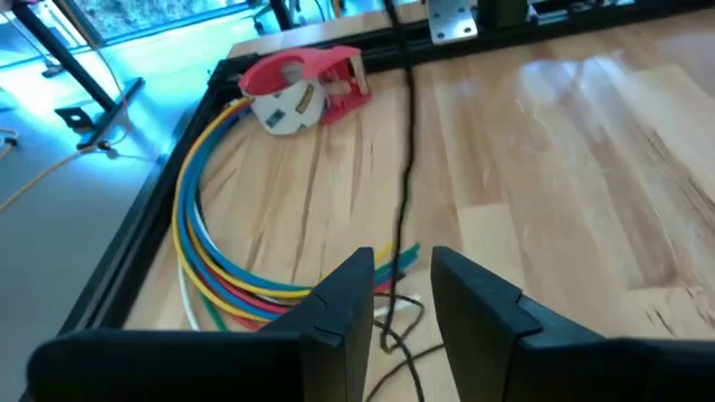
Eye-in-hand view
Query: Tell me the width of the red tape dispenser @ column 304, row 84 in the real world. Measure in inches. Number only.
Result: 3.4
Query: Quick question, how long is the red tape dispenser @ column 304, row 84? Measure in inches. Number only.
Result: 4.8
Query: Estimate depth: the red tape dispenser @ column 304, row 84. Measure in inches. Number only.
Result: 14.6
